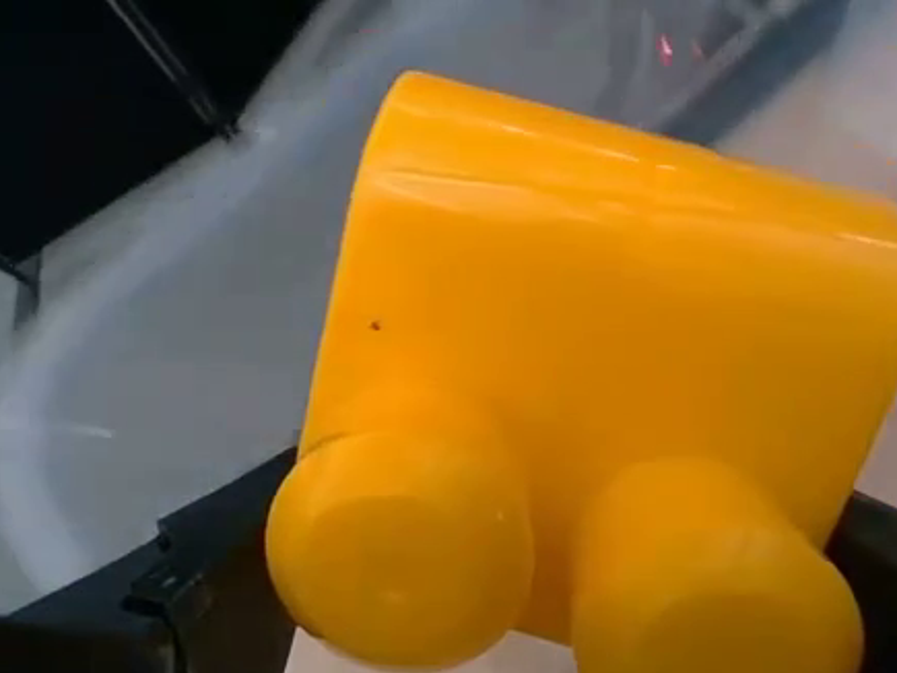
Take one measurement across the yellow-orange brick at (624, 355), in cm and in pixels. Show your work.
Physical span ≈ 6.1 cm
Endpoints: (550, 638), (681, 143)
Span in pixels = √((681 - 550)² + (638 - 143)²) = 512 px
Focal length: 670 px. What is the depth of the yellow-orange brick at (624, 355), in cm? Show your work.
Depth = focal length × physical span / span in pixels = 670 × 6.1 / 512 = 8.0 cm
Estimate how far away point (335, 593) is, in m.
0.067
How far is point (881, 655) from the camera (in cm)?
7.0
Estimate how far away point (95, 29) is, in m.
1.061
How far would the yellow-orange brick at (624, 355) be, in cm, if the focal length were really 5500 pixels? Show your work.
Depth = focal length × physical span / span in pixels = 5500 × 6.1 / 512 = 65.5 cm
